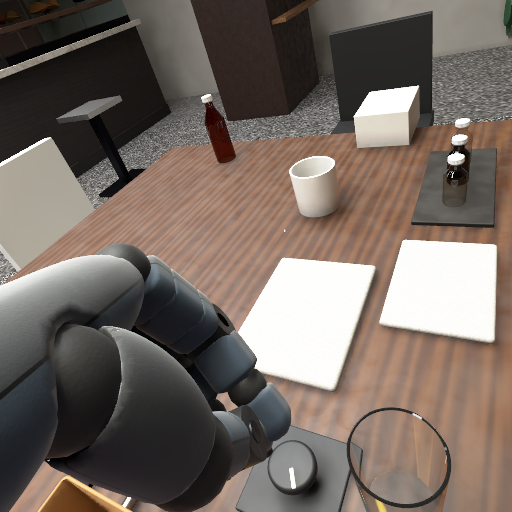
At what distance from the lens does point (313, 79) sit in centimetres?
404.9

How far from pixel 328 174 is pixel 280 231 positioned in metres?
0.139

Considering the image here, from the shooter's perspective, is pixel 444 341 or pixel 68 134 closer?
pixel 444 341

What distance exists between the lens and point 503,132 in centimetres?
81.0

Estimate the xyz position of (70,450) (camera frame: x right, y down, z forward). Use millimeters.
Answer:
(-32, 33, 65)

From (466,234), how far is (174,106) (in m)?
5.140

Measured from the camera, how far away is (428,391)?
0.419 metres

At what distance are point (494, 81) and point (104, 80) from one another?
363.2cm

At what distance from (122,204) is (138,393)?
41.36 inches

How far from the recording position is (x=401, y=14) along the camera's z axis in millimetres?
3706

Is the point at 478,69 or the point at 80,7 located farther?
the point at 80,7

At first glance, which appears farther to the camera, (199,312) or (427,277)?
(427,277)

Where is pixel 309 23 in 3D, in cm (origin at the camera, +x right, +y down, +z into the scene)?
(53.7, -233.5, 385.0)

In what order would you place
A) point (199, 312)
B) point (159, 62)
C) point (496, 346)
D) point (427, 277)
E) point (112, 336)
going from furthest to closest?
point (159, 62) → point (427, 277) → point (496, 346) → point (199, 312) → point (112, 336)

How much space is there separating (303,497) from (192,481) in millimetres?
341

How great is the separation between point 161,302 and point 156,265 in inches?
0.47

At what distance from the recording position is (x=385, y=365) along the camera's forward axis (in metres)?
0.458

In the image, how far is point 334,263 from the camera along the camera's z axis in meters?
0.607

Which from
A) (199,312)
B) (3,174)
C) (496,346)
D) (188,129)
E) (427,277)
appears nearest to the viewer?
(199,312)

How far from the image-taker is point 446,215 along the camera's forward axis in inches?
24.93

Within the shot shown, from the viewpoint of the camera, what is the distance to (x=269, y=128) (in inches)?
136.67

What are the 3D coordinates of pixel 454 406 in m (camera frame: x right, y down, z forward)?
(0.207, 0.157, 0.400)

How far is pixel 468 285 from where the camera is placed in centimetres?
50.6
